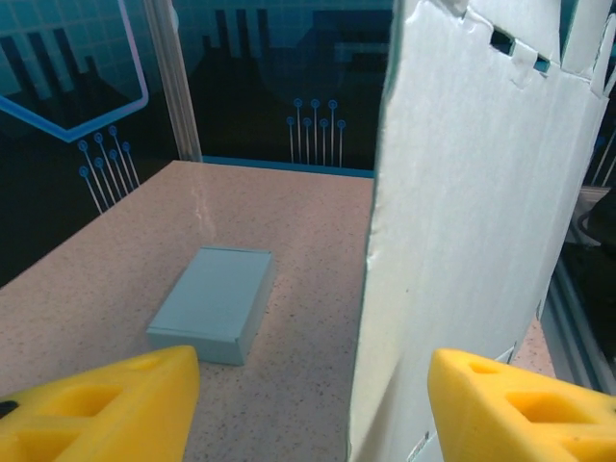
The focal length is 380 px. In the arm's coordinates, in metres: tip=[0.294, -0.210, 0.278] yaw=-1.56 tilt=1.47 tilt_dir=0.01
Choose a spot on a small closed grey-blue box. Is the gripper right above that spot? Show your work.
Small closed grey-blue box: pixel (214, 303)
Spot straight below the gripper: below the image
Gap right in the image ≈ -0.124 m
Gap up in the image ≈ 0.252 m
Image right, in the arm's axes = (cos(yaw), sin(yaw)) = (cos(-1.56), sin(-1.56)) = (0.011, -1.000)
Image up, in the arm's axes = (-sin(yaw), cos(yaw)) = (1.000, 0.011)
Move = gap right × image right + gap up × image up = -0.124 × (0.011, -1.000) + 0.252 × (1.000, 0.011) = (0.251, 0.127) m
Goal = tip + move = (0.294, -0.210) + (0.251, 0.127) = (0.545, -0.083) m
Distance to move = √(0.251² + 0.127²) = 0.281 m
Lined up (within 0.02 m)? 0.281 ≥ 0.02, so no
